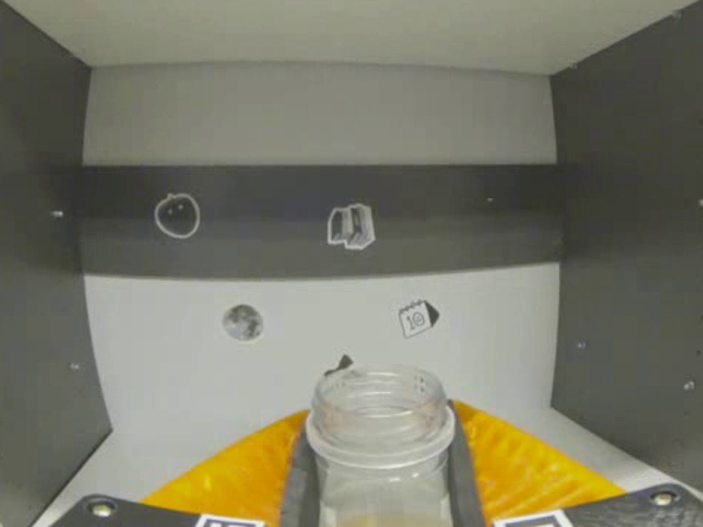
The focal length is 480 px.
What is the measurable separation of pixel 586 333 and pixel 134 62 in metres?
0.578

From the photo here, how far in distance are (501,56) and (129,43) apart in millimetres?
365

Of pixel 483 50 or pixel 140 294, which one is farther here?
pixel 140 294

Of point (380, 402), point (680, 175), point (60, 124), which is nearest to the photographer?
point (380, 402)

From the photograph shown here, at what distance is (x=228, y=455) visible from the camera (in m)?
0.120

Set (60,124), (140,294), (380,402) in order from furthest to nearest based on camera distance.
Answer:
(140,294) → (60,124) → (380,402)

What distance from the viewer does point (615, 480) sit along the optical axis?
349mm

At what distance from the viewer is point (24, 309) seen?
12.37 inches

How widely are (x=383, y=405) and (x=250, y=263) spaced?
1.187 ft

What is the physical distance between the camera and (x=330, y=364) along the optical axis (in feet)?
1.592

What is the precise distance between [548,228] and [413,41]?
0.274 metres

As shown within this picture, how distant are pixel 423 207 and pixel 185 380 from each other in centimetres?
32.8

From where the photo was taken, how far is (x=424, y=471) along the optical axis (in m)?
0.107

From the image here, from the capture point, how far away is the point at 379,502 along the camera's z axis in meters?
0.102

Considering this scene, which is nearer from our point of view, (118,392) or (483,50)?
(483,50)

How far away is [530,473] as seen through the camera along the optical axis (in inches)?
4.07

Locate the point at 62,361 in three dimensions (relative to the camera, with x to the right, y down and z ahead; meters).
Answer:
(-0.268, 0.120, 0.376)

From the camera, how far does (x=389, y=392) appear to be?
0.405ft

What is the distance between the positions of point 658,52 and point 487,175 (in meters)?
0.231

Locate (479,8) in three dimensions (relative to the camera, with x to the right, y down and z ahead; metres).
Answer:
(0.097, -0.216, 0.296)

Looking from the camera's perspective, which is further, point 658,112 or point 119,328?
point 119,328

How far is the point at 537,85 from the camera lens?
46.8cm

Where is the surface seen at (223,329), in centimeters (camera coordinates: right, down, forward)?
(-13.0, 8.1, 46.8)
